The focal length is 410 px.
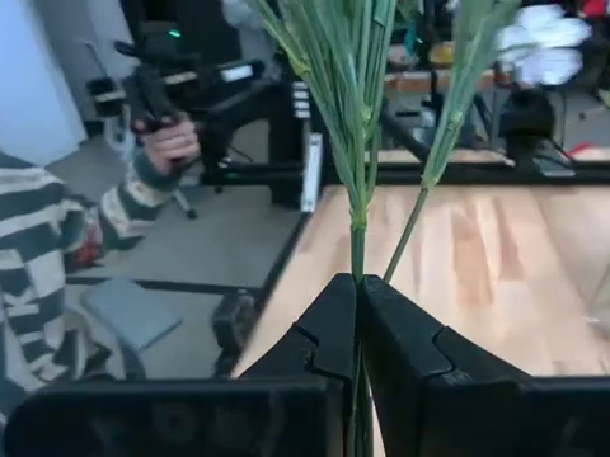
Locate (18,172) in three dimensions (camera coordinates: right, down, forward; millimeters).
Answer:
(-493, -98, 735)

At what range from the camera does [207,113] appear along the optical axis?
83.0 centimetres

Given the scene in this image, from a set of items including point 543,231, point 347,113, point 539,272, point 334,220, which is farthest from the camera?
point 334,220

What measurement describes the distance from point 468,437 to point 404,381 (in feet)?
0.074

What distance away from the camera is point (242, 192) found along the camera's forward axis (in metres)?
2.884

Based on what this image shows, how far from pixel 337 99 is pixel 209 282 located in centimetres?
198.2

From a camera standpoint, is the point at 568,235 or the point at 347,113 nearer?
the point at 347,113

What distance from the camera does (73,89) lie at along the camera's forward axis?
432.6 centimetres

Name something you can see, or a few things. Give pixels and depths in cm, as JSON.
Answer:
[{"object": "white blossoms", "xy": [547, 31], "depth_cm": 48.7}]

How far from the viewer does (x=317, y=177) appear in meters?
0.758

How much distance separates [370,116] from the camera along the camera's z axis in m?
0.105

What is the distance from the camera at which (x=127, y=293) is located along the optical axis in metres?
0.791

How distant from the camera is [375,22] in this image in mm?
99

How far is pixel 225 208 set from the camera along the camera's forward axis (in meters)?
2.690

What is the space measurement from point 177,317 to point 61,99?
4.140 m

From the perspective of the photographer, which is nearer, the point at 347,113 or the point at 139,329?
the point at 347,113

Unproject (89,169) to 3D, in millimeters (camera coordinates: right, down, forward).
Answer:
(-1856, -512, 3666)
